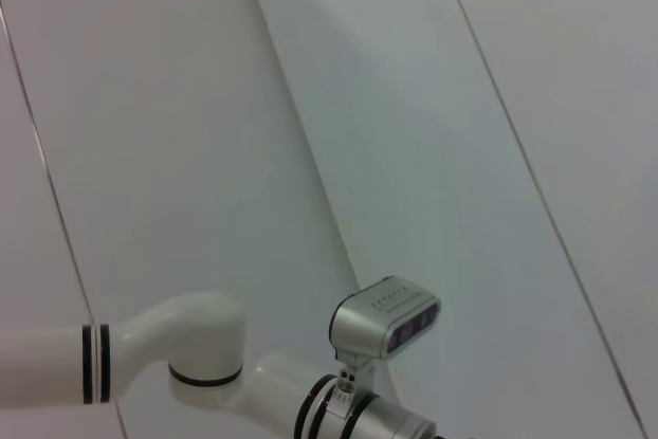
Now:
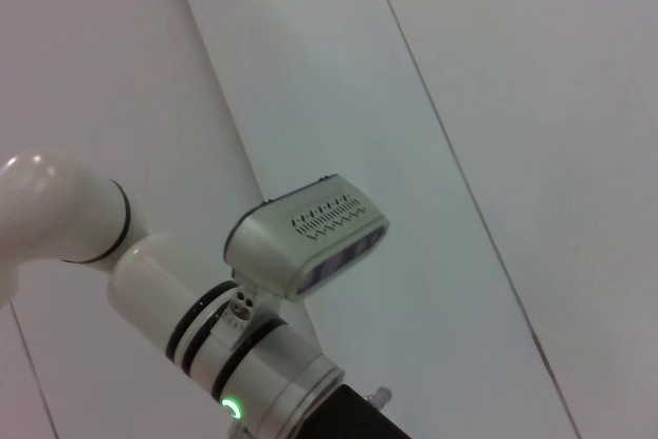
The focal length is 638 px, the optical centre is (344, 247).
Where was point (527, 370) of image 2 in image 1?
[610, 410]
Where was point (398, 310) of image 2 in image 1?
[470, 339]
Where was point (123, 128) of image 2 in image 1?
[203, 149]
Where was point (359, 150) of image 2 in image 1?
[434, 174]
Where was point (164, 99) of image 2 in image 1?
[242, 121]
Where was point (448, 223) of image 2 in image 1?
[526, 252]
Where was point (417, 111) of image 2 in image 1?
[497, 136]
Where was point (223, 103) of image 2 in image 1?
[299, 124]
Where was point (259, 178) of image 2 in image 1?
[332, 199]
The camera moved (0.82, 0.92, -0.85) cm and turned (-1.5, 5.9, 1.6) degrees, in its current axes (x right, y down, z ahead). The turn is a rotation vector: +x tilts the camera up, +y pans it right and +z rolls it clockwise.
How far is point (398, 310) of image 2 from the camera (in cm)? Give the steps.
Match in image 1: (470, 339)
Lens distortion: small
With the camera's turn undone = (470, 339) rotated by (1.5, -5.9, -1.6) degrees = (405, 318)
Parallax in y = 318 - 310 = 8 px, too small to triangulate
Depth by eye ≈ 85.4 cm
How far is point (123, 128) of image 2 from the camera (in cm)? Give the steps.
Match in image 1: (203, 149)
Lens distortion: small
With the camera's turn undone = (203, 149) rotated by (1.5, -5.9, -1.6) degrees = (128, 134)
Parallax in y = 134 - 128 = 6 px, too small to triangulate
Depth by eye ≈ 97.3 cm
